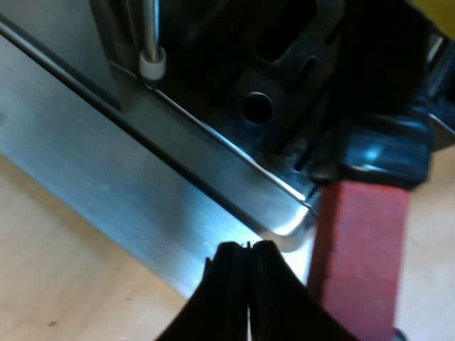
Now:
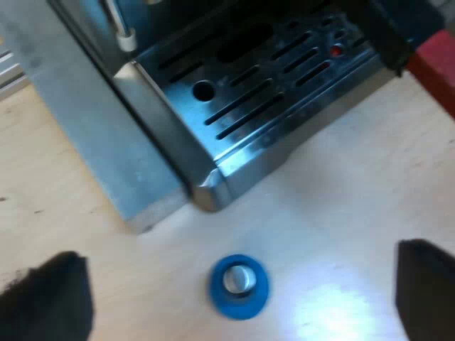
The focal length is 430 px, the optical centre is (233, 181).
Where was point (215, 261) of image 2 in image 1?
hidden
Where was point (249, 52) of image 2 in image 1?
[295, 41]
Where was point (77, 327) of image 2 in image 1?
on the gripper
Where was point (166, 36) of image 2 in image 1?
[181, 38]
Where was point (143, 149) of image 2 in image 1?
[203, 209]
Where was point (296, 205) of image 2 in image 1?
hidden
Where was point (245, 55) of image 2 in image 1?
[292, 46]
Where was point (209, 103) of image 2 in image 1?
[270, 124]
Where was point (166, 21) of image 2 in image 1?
[186, 19]
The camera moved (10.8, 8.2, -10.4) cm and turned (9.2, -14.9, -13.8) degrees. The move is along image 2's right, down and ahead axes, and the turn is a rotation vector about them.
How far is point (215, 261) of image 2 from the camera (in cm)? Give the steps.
In image 1: hidden, so can't triangulate
Estimated depth: about 36.0 cm
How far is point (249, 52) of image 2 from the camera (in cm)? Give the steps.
In image 1: (295, 41)
Lens distortion: small
With the camera's turn undone = (295, 41) rotated by (-9.2, 14.9, 13.8) degrees = (437, 139)
Parallax in x = 437 - 249 = 188 px
Pixels from centre = 437 - 233 = 204 px
Depth = (focal length * move right - pixels from centre * move ahead) / parallax = (430 * 10.8 - 204 * (-10.4)) / 188 = (4644 - (-2121.6)) / 188 = 6765.6 / 188 = 36.0 cm
